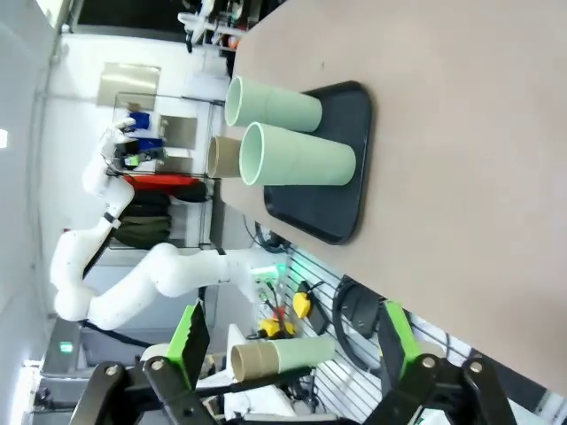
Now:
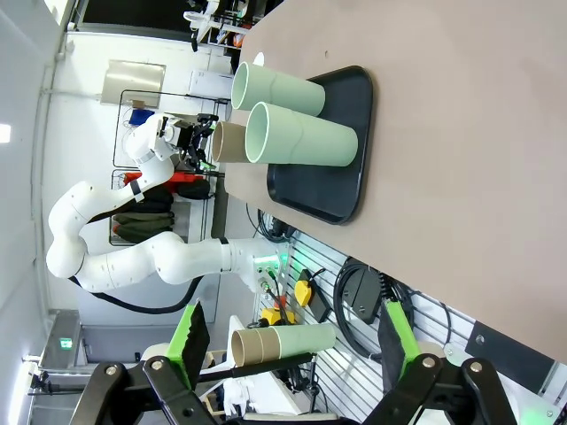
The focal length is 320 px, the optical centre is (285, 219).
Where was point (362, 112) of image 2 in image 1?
[360, 129]
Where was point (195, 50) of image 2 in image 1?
[190, 51]
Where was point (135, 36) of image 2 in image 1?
[129, 38]
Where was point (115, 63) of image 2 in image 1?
[110, 65]
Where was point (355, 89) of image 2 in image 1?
[353, 105]
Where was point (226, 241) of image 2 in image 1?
[223, 252]
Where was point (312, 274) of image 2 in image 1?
[310, 287]
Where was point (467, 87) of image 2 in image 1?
[471, 109]
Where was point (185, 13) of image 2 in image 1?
[179, 15]
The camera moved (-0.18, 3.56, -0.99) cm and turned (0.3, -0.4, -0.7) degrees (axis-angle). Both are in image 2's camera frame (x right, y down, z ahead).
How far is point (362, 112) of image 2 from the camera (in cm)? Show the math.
Same point in image 1: (360, 129)
Lens distortion: too large to triangulate
Estimated depth: about 47.3 cm
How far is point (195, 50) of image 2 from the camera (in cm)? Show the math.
Same point in image 1: (190, 51)
Lens distortion: too large to triangulate
Estimated depth: about 338.3 cm
